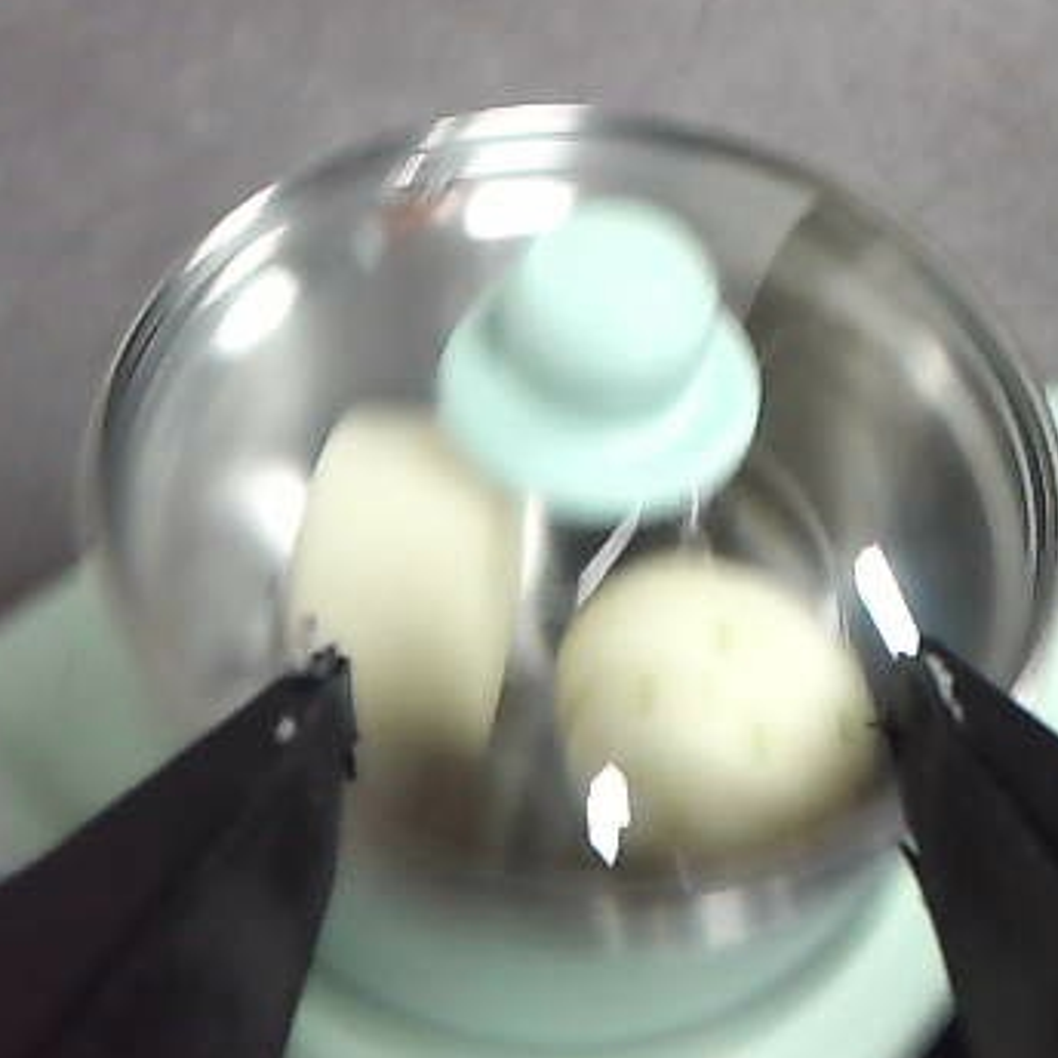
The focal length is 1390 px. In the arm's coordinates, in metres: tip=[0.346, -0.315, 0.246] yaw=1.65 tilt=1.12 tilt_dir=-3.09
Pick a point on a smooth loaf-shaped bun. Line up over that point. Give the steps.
Smooth loaf-shaped bun: at (708, 684)
Where the gripper would land: (602, 942)
Gap right in the picture ≈ 0.018 m
Gap up in the picture ≈ 0.049 m
Picture right, in the arm's axes = (cos(yaw), sin(yaw)) = (cos(1.65), sin(1.65)) = (-0.079, 0.997)
Picture up, in the arm's axes = (-sin(yaw), cos(yaw)) = (-0.997, -0.079)
Move = gap right × picture right + gap up × picture up = 0.018 × (-0.079, 0.997) + 0.049 × (-0.997, -0.079) = (-0.050, 0.014) m
Target = tip + move = (0.346, -0.315) + (-0.050, 0.014) = (0.296, -0.301) m
Length of the move = √((-0.050)² + 0.014²) = 0.052 m
Lined up already (within 0.02 m)? 0.052 ≥ 0.02, so no
